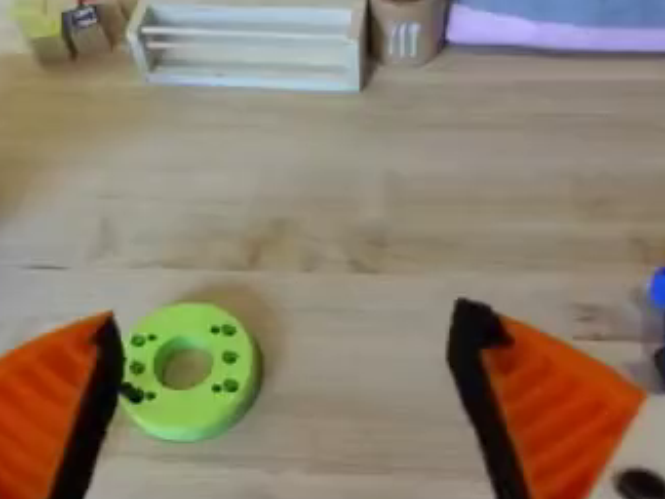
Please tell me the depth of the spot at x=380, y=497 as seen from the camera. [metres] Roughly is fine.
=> Roughly 0.42 m.
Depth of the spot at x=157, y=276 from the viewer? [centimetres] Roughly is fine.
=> I'd say 51 cm.
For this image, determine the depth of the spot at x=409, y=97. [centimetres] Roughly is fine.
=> It's about 60 cm away.
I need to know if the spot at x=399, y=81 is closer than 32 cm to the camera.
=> No
